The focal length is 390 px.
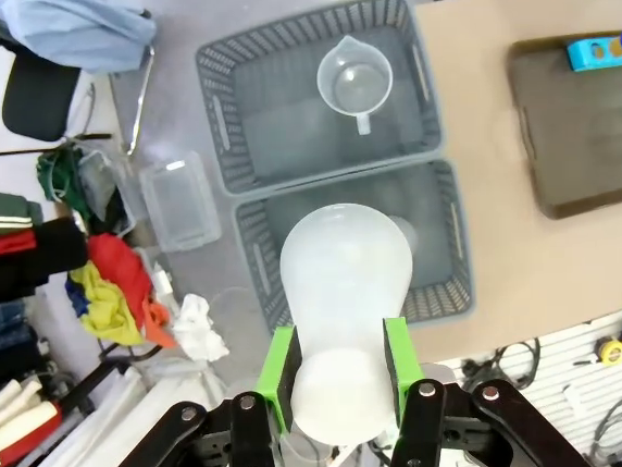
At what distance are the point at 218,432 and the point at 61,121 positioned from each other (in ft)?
5.009

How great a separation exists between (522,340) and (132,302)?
56.40 inches

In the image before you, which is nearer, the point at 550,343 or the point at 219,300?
the point at 550,343

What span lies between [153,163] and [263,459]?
1723mm

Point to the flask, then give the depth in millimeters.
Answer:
(346, 285), 177 millimeters

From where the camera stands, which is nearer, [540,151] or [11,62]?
[540,151]

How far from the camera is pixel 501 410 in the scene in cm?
8.7

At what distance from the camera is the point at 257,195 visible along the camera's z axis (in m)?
0.526

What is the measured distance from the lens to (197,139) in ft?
5.146

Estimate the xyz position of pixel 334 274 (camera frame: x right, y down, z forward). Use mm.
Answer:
(11, 19, 185)

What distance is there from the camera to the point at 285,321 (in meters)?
0.625

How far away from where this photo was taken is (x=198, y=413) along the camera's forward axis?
3.96 inches

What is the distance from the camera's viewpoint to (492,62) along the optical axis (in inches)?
21.28

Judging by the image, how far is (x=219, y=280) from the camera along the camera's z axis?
167.4cm

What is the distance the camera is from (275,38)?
1.756ft

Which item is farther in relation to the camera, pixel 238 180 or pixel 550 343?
pixel 550 343

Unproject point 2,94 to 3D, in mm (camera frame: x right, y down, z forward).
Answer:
(-1834, -837, 1735)

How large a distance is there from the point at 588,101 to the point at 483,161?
0.736ft
